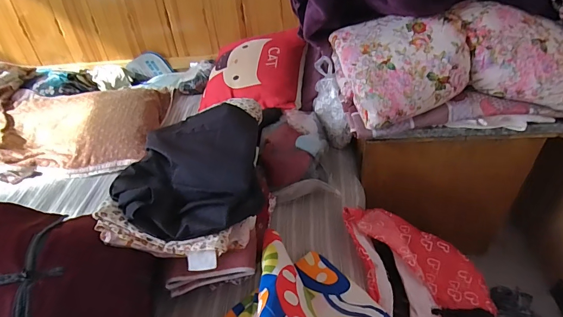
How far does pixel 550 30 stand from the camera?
2.256ft

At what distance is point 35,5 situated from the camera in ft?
4.025

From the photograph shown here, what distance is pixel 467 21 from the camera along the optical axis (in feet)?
2.321

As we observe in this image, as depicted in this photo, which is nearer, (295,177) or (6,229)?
(6,229)

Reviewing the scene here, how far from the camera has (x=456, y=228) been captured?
3.413ft

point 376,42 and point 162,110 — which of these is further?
point 162,110

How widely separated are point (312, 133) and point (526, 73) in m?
0.449

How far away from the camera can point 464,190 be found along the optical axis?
36.31 inches

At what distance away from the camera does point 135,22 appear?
4.157ft

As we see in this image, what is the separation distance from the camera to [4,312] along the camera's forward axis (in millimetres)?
488

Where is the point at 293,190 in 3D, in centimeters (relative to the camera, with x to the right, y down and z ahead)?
(2.8, 7.4, 82.4)

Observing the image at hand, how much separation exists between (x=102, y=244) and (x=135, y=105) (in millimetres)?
603

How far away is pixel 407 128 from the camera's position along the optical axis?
0.732 metres

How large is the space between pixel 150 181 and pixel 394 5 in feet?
1.842

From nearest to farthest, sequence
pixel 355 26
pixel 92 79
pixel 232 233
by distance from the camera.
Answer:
pixel 232 233, pixel 355 26, pixel 92 79

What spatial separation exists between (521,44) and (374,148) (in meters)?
0.339

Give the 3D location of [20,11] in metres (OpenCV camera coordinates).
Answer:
(-0.895, -0.505, 1.242)

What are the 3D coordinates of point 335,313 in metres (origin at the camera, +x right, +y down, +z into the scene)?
(0.093, 0.267, 0.625)

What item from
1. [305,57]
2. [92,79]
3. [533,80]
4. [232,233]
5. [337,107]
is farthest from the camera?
[92,79]

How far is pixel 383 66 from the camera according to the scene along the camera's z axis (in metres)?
0.698

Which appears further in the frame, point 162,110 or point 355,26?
point 162,110

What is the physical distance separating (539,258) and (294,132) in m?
0.885

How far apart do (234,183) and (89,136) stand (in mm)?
640
